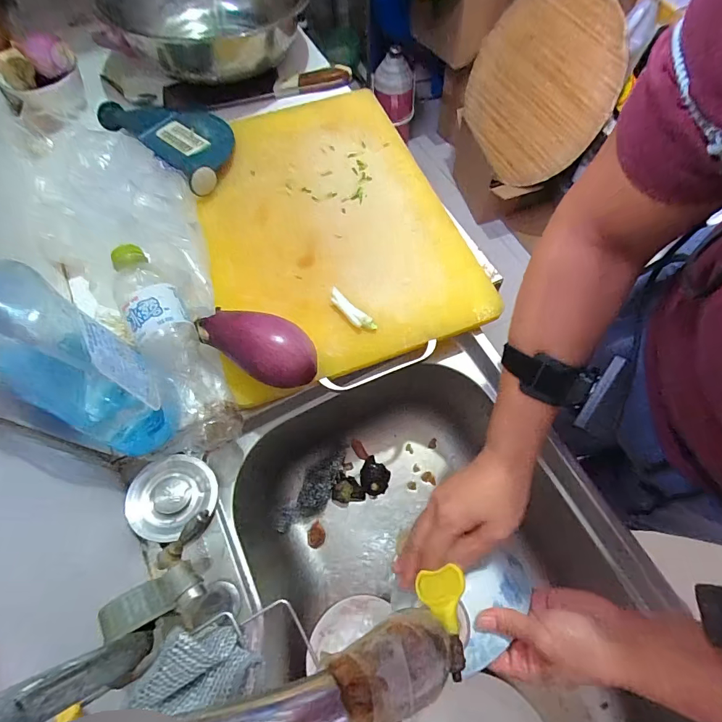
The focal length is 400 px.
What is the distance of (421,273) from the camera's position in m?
0.482

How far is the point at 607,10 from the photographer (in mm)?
1172

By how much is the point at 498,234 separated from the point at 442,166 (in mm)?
428

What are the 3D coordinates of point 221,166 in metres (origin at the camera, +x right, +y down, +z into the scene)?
(-0.195, -0.271, 0.553)

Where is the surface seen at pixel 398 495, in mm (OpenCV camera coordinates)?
(54, 195, 576)

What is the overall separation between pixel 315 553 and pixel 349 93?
0.703m

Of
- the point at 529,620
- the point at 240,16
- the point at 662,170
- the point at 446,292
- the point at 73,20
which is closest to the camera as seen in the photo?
the point at 662,170

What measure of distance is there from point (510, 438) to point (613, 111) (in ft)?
4.108

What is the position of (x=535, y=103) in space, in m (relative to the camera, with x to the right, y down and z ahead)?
(0.563, -0.827, 1.278)

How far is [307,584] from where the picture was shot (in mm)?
528

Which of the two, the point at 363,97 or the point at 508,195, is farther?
the point at 508,195

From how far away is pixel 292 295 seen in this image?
47.6 centimetres

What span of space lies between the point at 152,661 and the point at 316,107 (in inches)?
27.61

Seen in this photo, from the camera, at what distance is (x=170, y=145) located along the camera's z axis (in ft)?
1.899

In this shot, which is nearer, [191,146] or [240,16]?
[191,146]

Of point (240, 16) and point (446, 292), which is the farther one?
point (240, 16)

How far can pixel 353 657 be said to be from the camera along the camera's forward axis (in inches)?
5.05

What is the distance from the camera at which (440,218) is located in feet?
1.717

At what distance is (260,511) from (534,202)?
1.480 meters

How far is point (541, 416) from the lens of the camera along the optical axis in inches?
12.97

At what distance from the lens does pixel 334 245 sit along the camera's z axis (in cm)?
50.1

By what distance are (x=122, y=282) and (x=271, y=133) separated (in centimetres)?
34.5

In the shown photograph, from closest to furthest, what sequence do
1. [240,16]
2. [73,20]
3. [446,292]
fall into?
[446,292] → [240,16] → [73,20]
